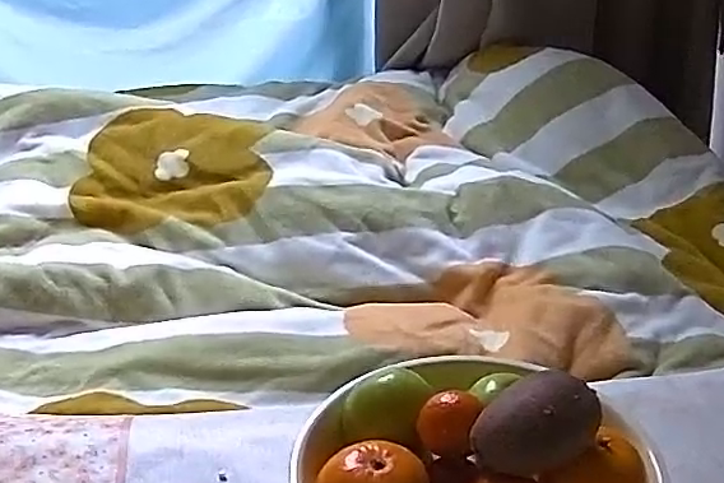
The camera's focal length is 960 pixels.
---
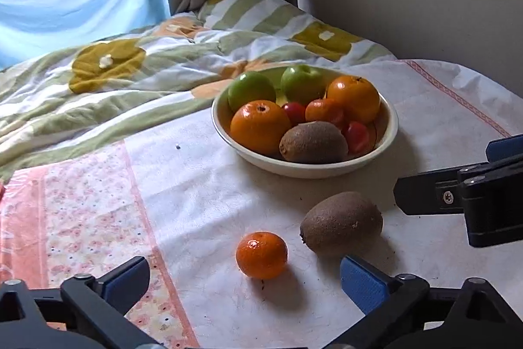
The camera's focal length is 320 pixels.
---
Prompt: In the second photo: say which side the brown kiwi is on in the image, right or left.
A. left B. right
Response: B.

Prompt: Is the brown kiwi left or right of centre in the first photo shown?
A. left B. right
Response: B.

